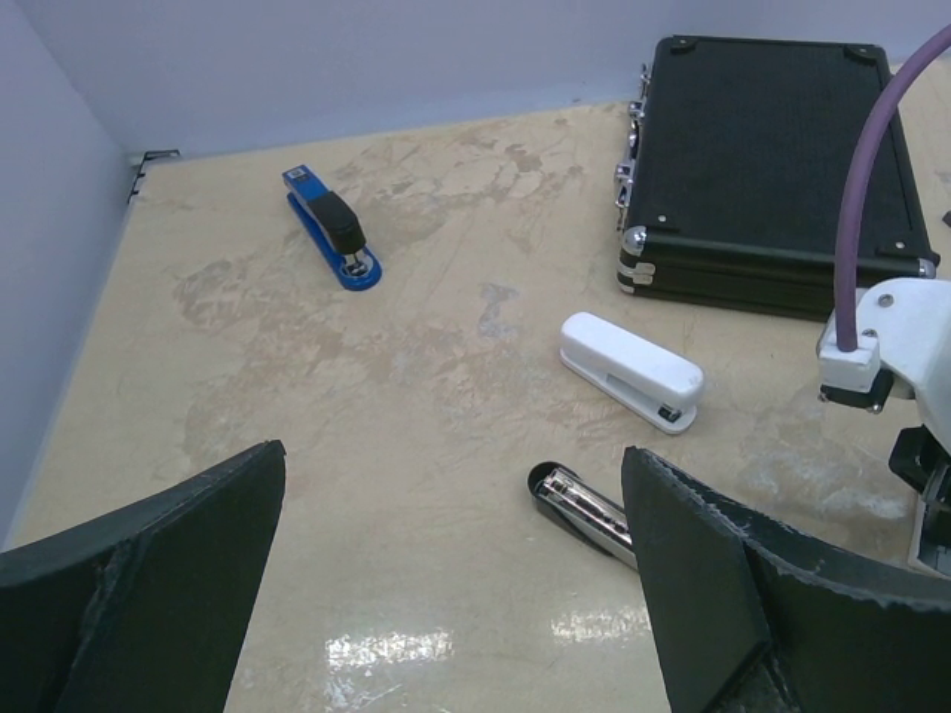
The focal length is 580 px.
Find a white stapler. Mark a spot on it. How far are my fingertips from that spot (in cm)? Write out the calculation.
Where the fingertips would meet: pixel (452, 457), depth ≈ 14.8 cm
White stapler: pixel (656, 382), depth ≈ 36.4 cm
Ahead = object depth - fingertip depth = 36.4 - 14.8 = 21.6 cm
Right of the fingertips ≈ 11.6 cm
Down from the fingertips ≈ -1.1 cm
Straight-line distance = √(ahead² + right² + down²) = √(21.6² + 11.6² + (-1.1)²) = 24.5 cm
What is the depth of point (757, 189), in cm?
43.2
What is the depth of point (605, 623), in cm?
33.1
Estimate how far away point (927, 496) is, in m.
0.24
